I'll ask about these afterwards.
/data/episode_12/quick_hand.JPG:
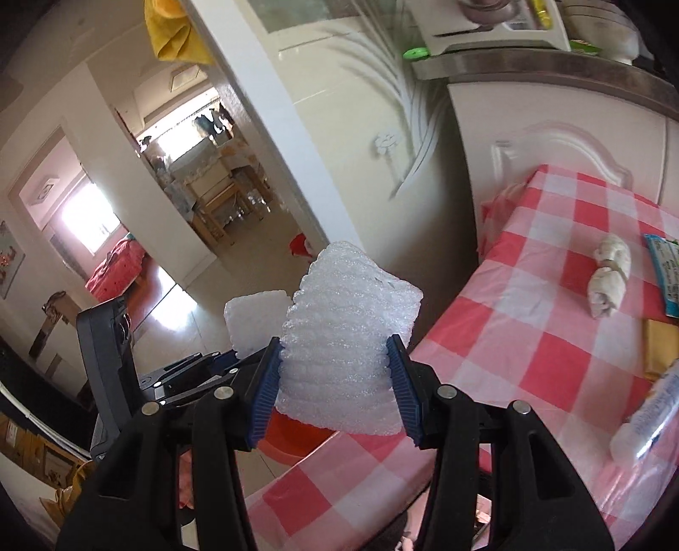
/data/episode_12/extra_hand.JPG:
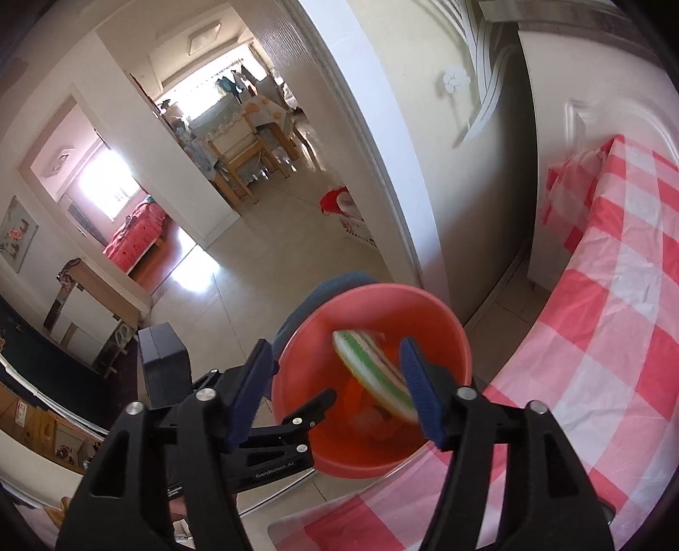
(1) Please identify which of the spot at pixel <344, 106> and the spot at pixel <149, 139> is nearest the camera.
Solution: The spot at pixel <344, 106> is nearer.
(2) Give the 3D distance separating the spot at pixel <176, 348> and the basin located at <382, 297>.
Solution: Estimated: 0.8 feet.
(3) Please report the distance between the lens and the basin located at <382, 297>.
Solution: The basin located at <382, 297> sits about 1.0 feet away.
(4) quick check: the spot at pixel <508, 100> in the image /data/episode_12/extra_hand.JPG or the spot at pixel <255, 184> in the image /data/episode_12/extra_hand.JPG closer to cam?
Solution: The nearer one is the spot at pixel <508, 100> in the image /data/episode_12/extra_hand.JPG.
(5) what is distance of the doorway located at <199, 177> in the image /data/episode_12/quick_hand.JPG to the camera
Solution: I'd say 5.8 feet.
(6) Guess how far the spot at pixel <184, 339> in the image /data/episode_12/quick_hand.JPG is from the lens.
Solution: The depth is 5.0 feet.
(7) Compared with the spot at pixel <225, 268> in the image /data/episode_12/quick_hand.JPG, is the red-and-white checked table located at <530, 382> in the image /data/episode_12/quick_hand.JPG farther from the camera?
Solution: no
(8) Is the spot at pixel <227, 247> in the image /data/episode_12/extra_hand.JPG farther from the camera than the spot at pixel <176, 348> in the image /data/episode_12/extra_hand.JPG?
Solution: yes
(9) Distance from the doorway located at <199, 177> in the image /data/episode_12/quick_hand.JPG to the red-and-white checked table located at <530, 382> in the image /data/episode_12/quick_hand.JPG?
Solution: About 7.3 feet apart.
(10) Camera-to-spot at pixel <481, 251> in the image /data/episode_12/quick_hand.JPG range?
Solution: It's roughly 1.7 feet from the lens.
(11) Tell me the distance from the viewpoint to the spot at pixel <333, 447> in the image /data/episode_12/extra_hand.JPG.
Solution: Roughly 0.8 feet.
